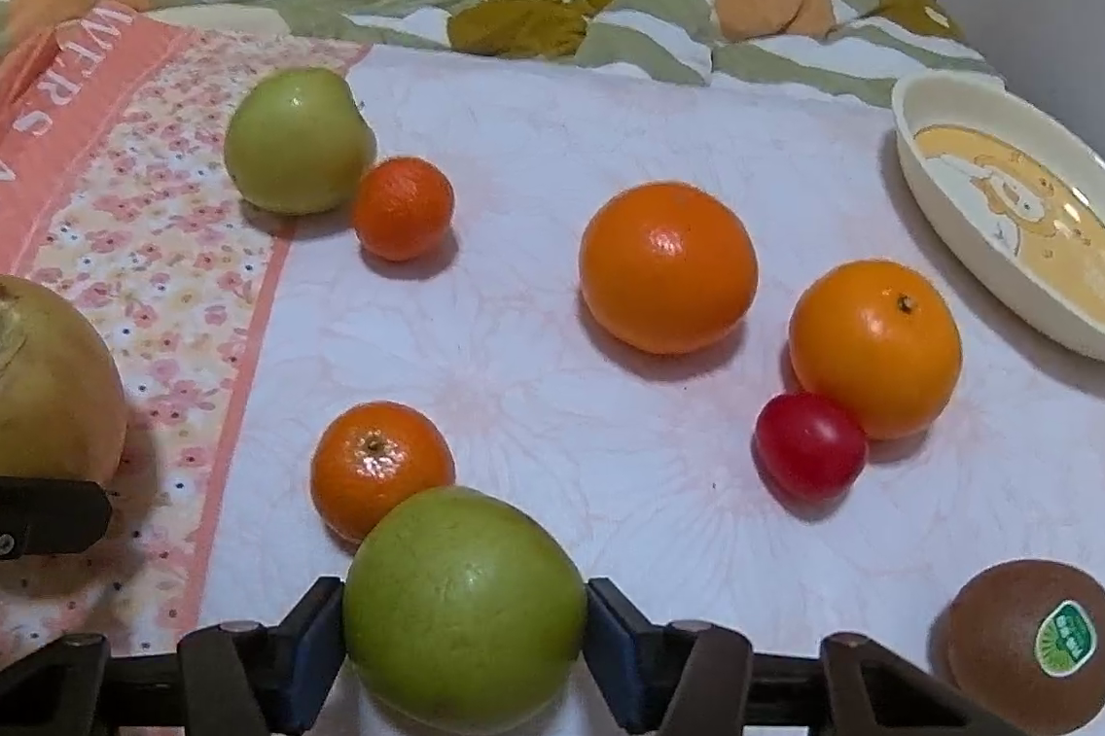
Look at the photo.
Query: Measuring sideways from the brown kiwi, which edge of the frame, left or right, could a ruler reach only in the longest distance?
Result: left
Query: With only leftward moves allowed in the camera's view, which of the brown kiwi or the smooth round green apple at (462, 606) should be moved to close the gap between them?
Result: the brown kiwi
